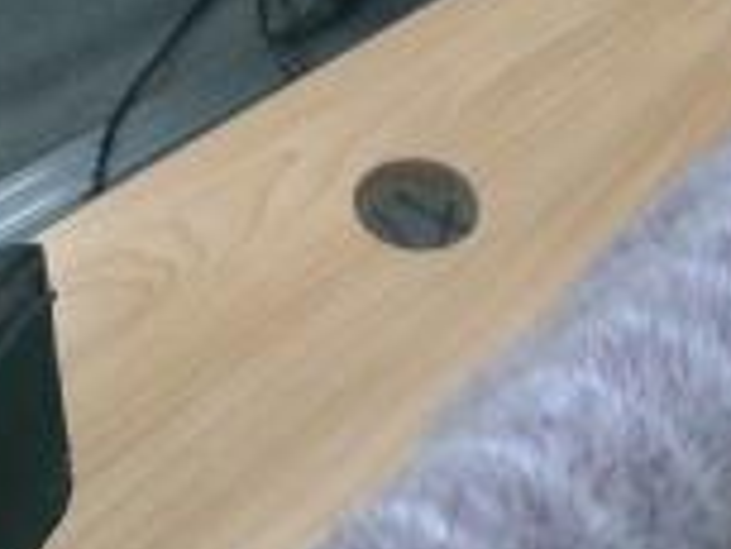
Is point (355, 159) less than 1 metre from the camera? -> yes
What's the z-distance of point (360, 389) from the camera? [metres] No need to be exact. -> 0.36
is point (102, 436) further away than 0.78 metres from cam -> no
Does point (136, 155) sit beyond the 0.96 metres mark from the camera? -> yes
I'm checking: point (222, 446) further than 0.2 metres from the camera? -> yes
Tell me the distance between point (312, 432) and point (222, 446). [metres] No need to be exact. -> 0.03
Point (312, 432) and point (360, 64): which one is nearer to the camera? -> point (312, 432)
